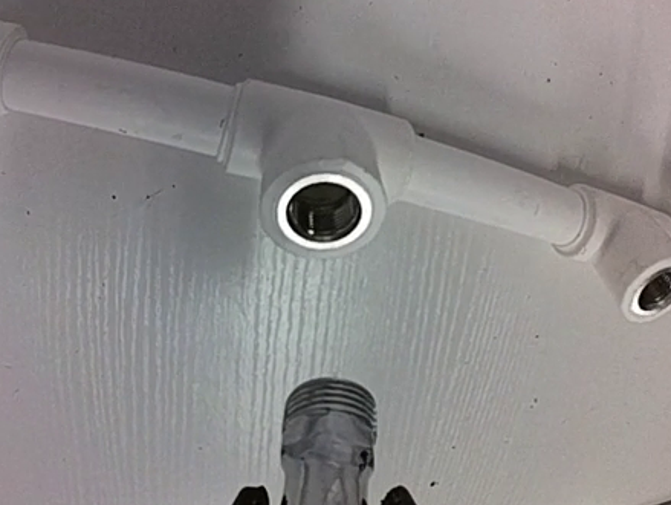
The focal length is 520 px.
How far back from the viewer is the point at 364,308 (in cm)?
22.6

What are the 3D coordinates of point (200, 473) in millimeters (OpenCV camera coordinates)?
(-66, 109, 236)

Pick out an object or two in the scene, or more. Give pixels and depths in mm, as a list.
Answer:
- faucet [329, 470]: 83 mm

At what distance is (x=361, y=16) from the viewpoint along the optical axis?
190mm

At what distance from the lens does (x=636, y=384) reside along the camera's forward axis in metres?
0.282

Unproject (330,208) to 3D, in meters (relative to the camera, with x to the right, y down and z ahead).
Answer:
(-0.001, -0.013, 0.150)

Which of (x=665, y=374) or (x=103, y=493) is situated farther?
(x=665, y=374)

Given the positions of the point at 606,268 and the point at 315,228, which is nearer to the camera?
the point at 315,228

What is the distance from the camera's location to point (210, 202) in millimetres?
199

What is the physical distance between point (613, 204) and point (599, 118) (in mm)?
46

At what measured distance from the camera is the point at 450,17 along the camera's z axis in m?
0.196

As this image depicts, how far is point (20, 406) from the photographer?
0.207 m

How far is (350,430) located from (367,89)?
147mm

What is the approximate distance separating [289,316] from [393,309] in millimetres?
46

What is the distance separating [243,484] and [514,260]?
17.2cm

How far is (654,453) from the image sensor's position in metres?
0.312

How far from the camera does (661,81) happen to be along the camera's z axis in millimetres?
225

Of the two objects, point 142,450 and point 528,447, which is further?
point 528,447
